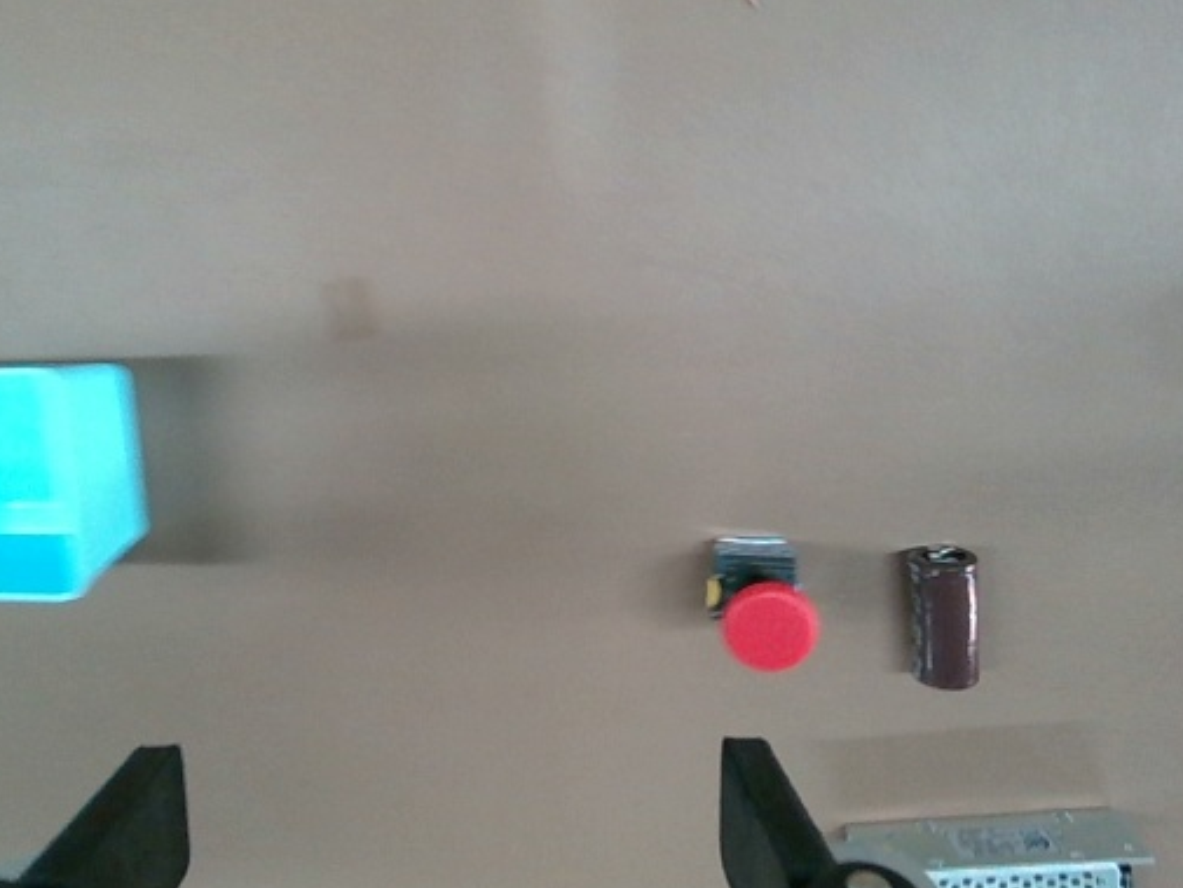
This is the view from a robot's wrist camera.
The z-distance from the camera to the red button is 37 centimetres.
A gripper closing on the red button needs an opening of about 4 centimetres.
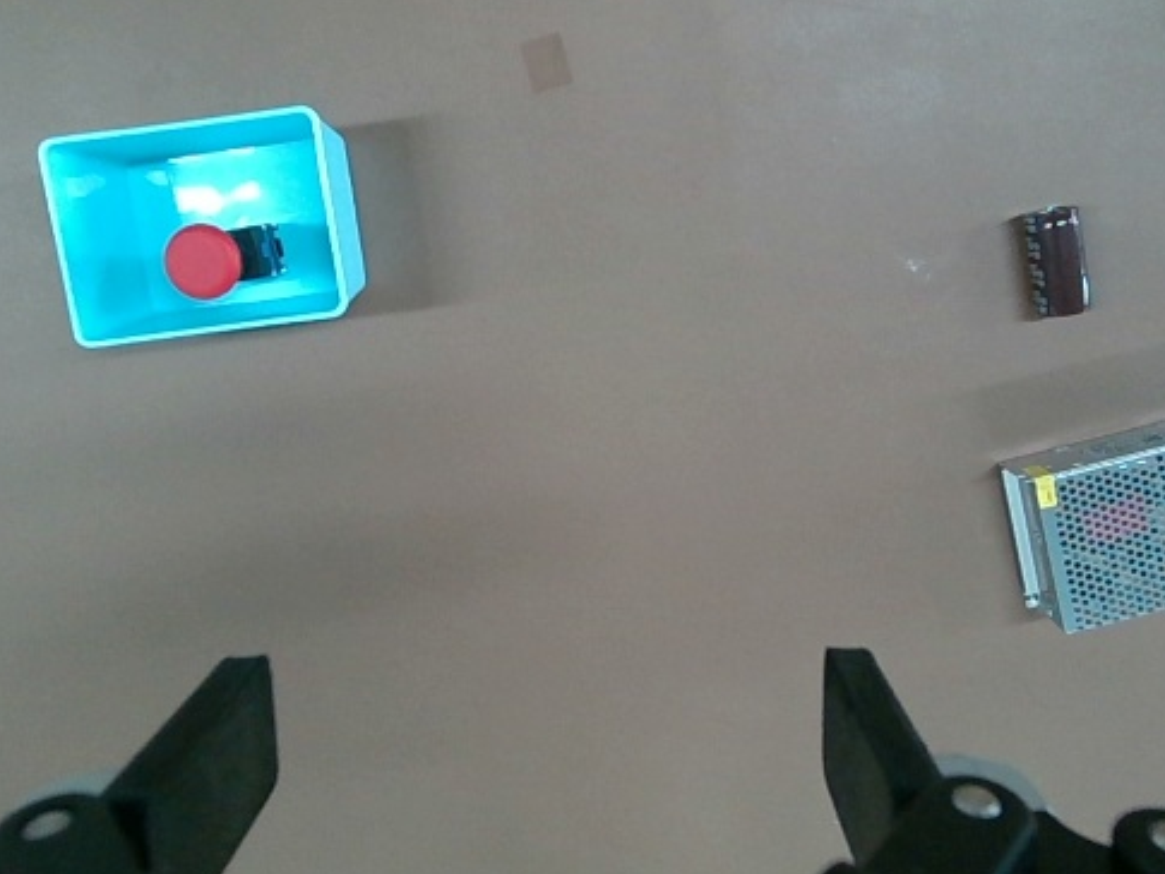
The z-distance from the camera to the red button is 47 centimetres.
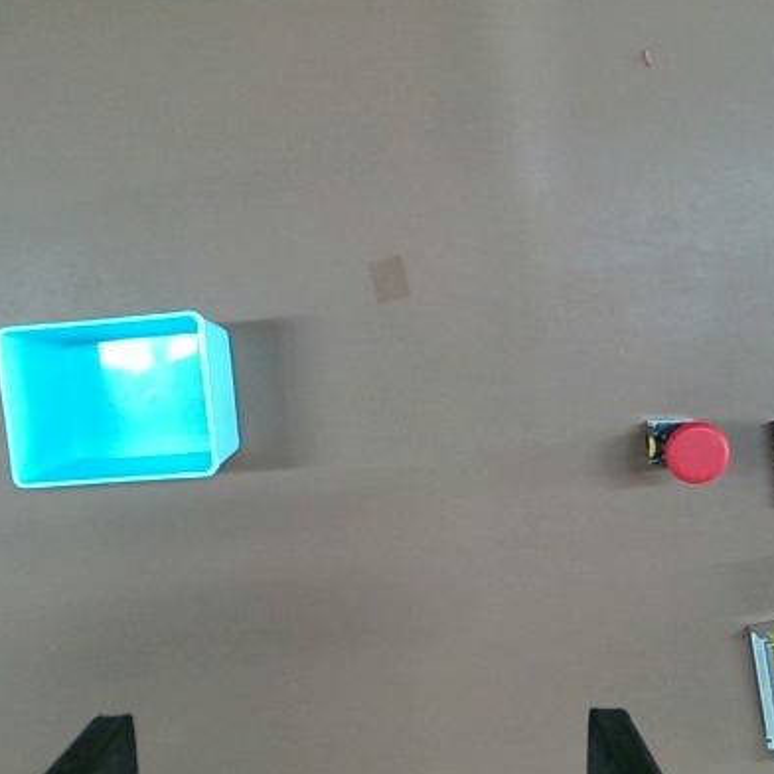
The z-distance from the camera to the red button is 47 centimetres.
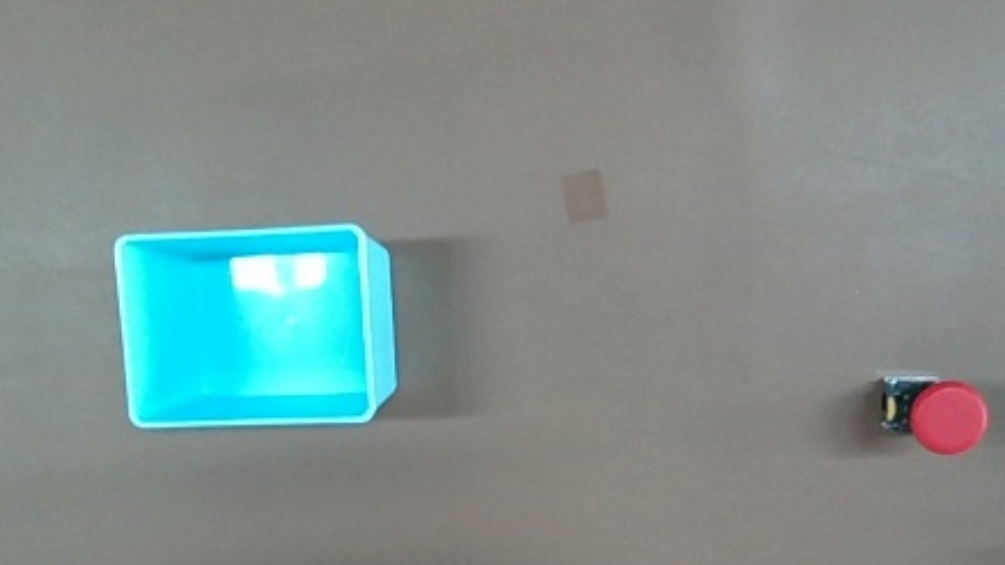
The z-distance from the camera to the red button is 46 centimetres.
